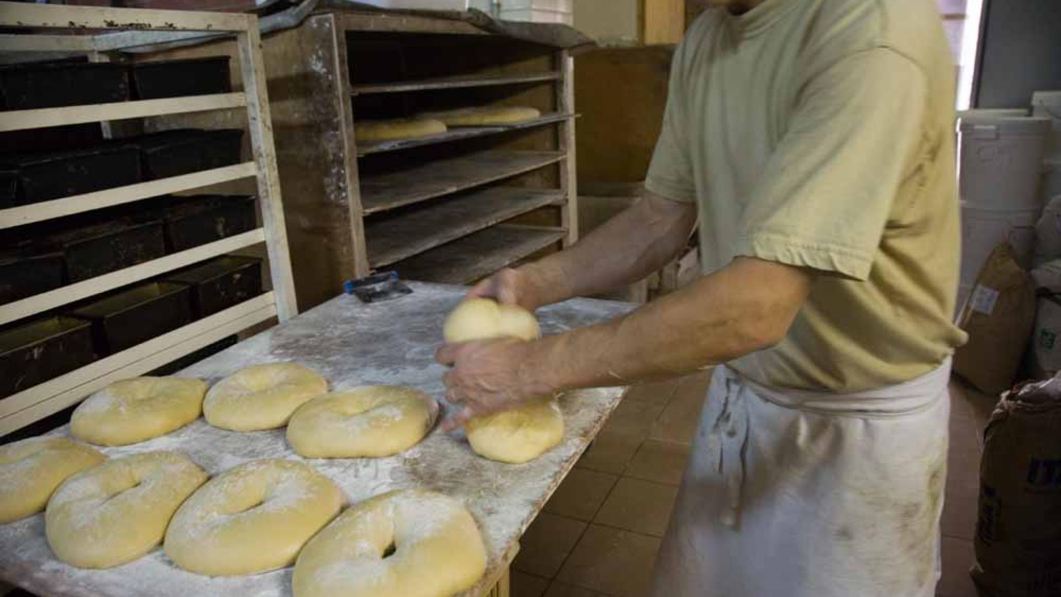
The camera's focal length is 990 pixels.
Can you tell me whether the white plastic bucket at 1002,161 or the ball of dough at 251,518 is closer to the camera?

The ball of dough

The white plastic bucket at 1002,161 width? Round it.

0.3 m

Looking at this photo, is the baking tray at 136,314 or the white apron farther from where the picture was taken?

The baking tray

Give me the longest visible dimension of the ball of dough at 251,518. Round it.

0.2 m

